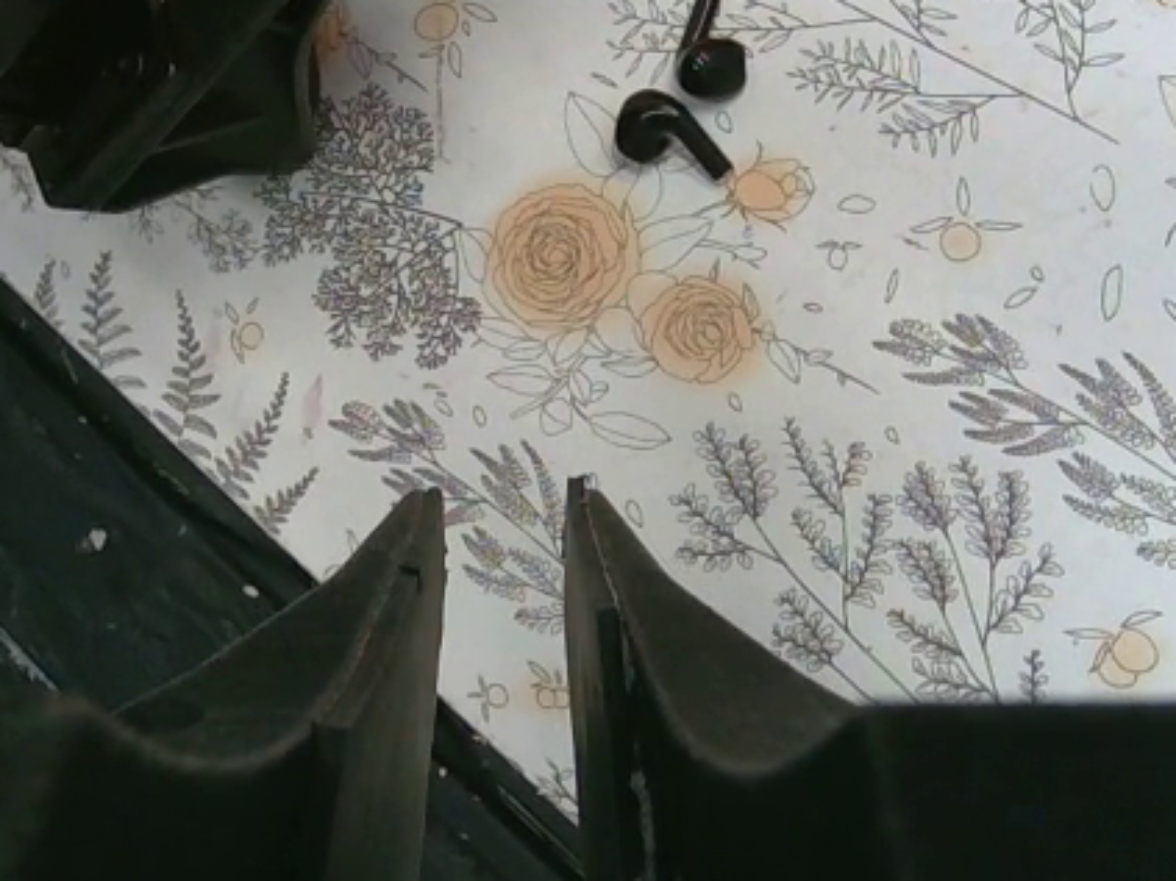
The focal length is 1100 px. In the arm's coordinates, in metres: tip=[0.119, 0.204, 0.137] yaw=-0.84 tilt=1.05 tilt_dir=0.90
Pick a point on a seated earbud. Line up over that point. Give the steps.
Seated earbud: pixel (651, 118)
Spot straight below the gripper: (656, 528)
Error right in the image ≈ 0.003 m
Error up in the image ≈ 0.101 m
Image right, in the arm's axes = (cos(yaw), sin(yaw)) = (cos(-0.84), sin(-0.84)) = (0.667, -0.745)
Image up, in the arm's axes = (-sin(yaw), cos(yaw)) = (0.745, 0.667)
Move = error right × image right + error up × image up = 0.003 × (0.667, -0.745) + 0.101 × (0.745, 0.667) = (0.077, 0.065) m
Target = tip + move = (0.119, 0.204) + (0.077, 0.065) = (0.196, 0.269) m
Length of the move = √(0.077² + 0.065²) = 0.101 m
Already lined up (within 0.02 m)? 0.101 ≥ 0.02, so no
